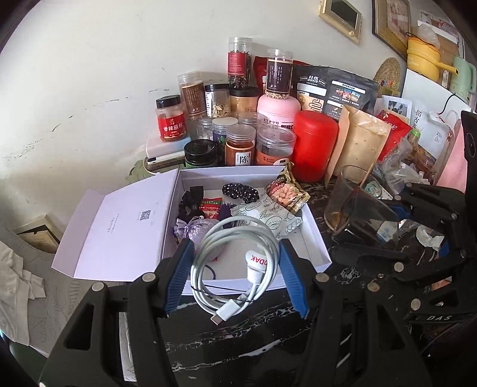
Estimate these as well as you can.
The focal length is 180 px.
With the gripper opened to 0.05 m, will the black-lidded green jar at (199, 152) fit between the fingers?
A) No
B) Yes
A
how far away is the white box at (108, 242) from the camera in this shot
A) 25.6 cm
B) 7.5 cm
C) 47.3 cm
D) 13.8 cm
A
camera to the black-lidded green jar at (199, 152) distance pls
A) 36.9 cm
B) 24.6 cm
A
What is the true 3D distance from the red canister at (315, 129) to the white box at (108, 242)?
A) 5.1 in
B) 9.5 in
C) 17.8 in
C
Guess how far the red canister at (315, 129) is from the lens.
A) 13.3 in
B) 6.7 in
A
